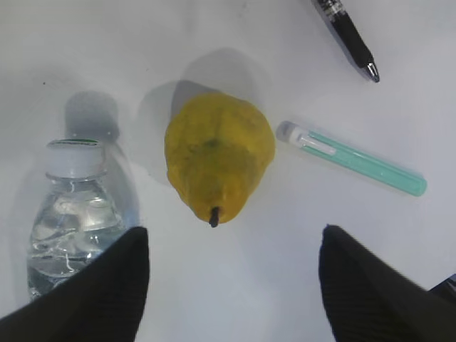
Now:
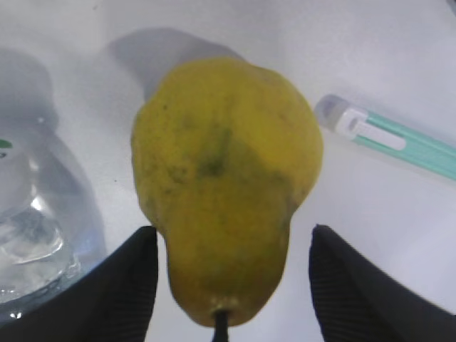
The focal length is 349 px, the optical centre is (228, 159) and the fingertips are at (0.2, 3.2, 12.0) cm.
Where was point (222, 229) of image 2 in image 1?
[216, 169]
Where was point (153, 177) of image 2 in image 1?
[178, 152]
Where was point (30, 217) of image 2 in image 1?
[98, 186]
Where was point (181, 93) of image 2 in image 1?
[194, 106]
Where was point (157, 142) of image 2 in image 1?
[181, 133]
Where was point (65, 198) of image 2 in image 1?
[116, 186]
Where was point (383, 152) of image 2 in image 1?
[322, 157]
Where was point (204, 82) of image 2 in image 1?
[207, 100]
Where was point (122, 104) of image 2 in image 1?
[157, 125]
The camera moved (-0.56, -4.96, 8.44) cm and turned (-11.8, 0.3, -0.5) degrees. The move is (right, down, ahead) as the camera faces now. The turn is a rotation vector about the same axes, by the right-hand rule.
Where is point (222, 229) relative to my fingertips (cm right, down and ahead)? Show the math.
In image 1: (216, 169)
Lens distortion: small
Without the rotation = (216, 169) rotated by (11.8, -0.3, 0.5) degrees = (214, 96)
Disparity in y = 96 - 229 = -133 px
Pixels from centre = 96 - 159 = -63 px
Depth = (focal length × move down - pixels from centre × move ahead) / disparity = (349 × (-4.96) - (-63) × 8.44) / (-133) = (-1731.04 - (-531.72)) / (-133) = -1199.32 / (-133) = 9.0 cm
Right of the camera = (x - centre x) × depth / focal length = (222 - 228) × 9.0 / 349 = -0.2 cm
Down from the camera = (y - centre y) × depth / focal length = (229 - 159) × 9.0 / 349 = 1.8 cm
From the fingertips = (right, down, depth) - fingertips = (-0.2, 1.8, 9.0) - (0.2, 3.2, 12.0) = (-0.4, -1.4, -3.0) cm
Between the fingers? no
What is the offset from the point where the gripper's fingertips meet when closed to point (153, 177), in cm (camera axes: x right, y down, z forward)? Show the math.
In image 1: (178, 152)
Lens distortion: small
Without the rotation = (178, 152) rotated by (11.8, -0.3, 0.5) degrees = (175, 78)
Disparity in y = 78 - 177 = -99 px
Pixels from centre = 78 - 159 = -81 px
Depth = (focal length × move down - pixels from centre × move ahead) / disparity = (349 × (-4.96) - (-81) × 8.44) / (-99) = (-1731.04 - (-683.64)) / (-99) = -1047.4 / (-99) = 10.6 cm
Right of the camera = (x - centre x) × depth / focal length = (153 - 228) × 10.6 / 349 = -2.3 cm
Down from the camera = (y - centre y) × depth / focal length = (177 - 159) × 10.6 / 349 = 0.5 cm
From the fingertips = (right, down, depth) - fingertips = (-2.3, 0.5, 10.6) - (0.2, 3.2, 12.0) = (-2.5, -2.7, -1.4) cm
Between the fingers? no
